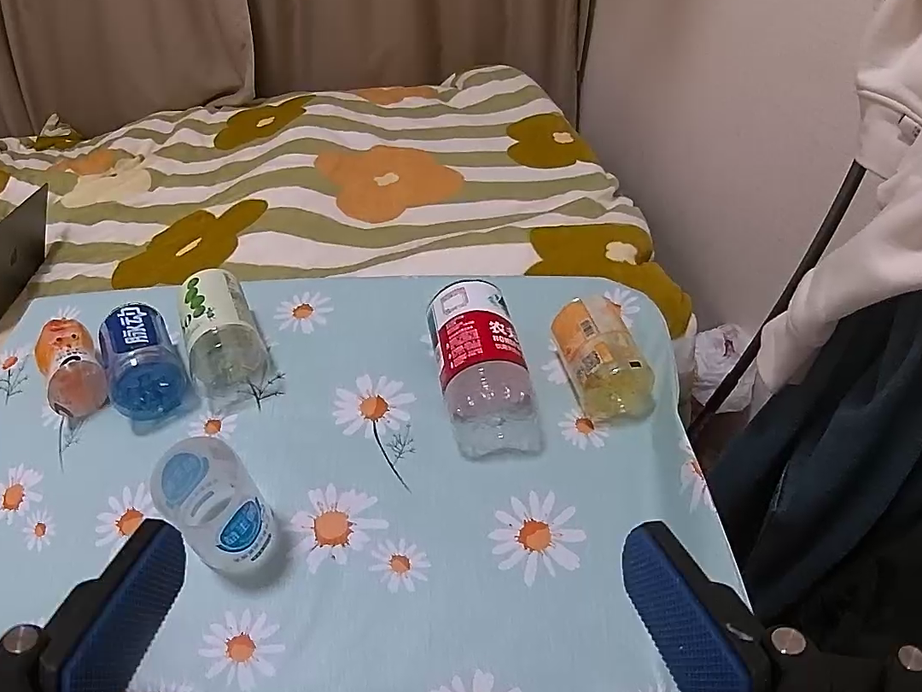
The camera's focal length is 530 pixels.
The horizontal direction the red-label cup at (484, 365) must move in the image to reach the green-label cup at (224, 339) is left.
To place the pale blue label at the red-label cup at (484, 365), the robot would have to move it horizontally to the right in the image.
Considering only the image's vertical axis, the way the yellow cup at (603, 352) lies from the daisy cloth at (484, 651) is up.
